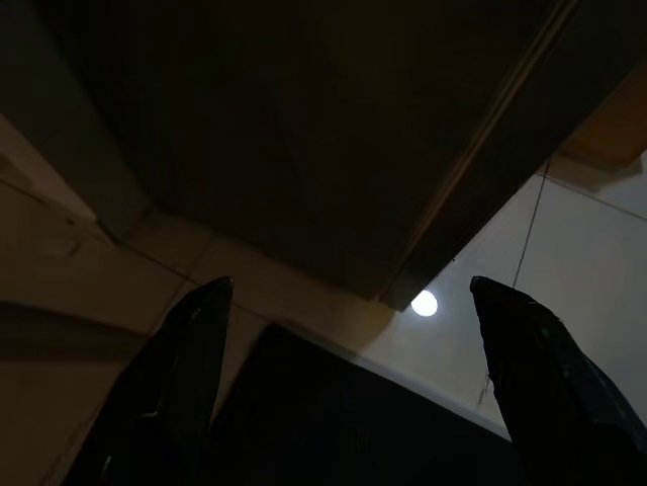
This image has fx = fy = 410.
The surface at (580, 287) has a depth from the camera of 84.6 centimeters.
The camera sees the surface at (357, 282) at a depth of 73.3 centimeters.
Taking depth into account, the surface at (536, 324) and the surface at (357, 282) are 65.4 centimeters apart.
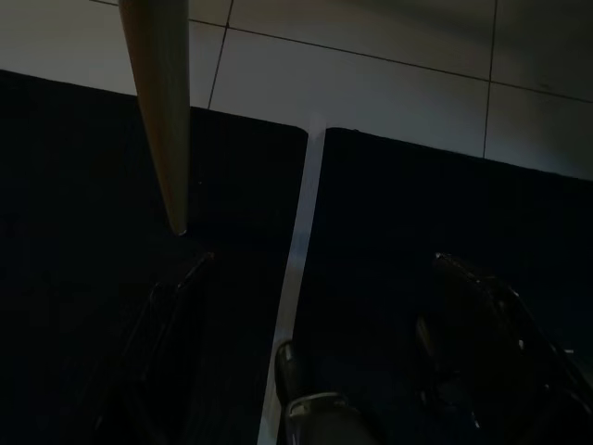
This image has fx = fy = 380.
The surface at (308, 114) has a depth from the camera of 73.5 centimeters.
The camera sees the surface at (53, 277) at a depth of 60.3 centimeters.
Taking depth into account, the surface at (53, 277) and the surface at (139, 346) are 65.5 centimeters apart.
